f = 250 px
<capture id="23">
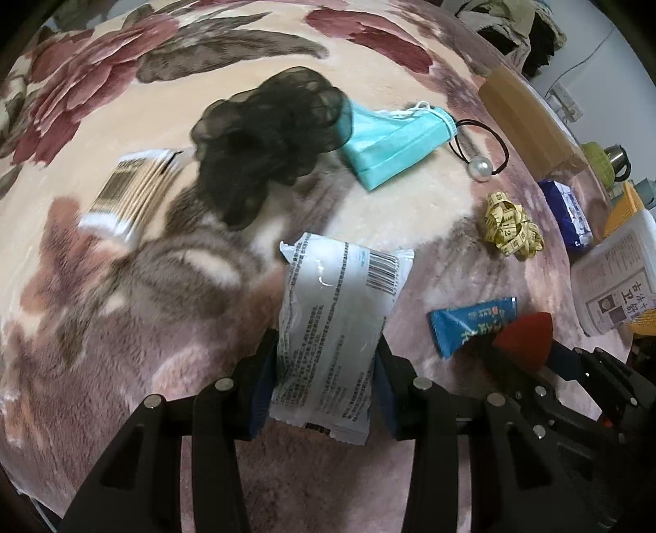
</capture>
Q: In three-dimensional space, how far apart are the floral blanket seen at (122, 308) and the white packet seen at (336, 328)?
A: 5.3 inches
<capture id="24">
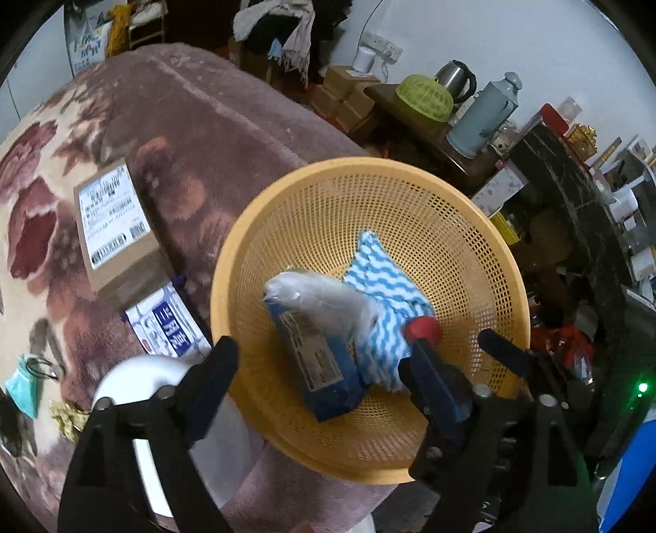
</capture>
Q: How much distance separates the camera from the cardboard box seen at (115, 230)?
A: 7.3 inches
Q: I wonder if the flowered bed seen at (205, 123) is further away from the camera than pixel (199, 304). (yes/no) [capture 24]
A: Yes
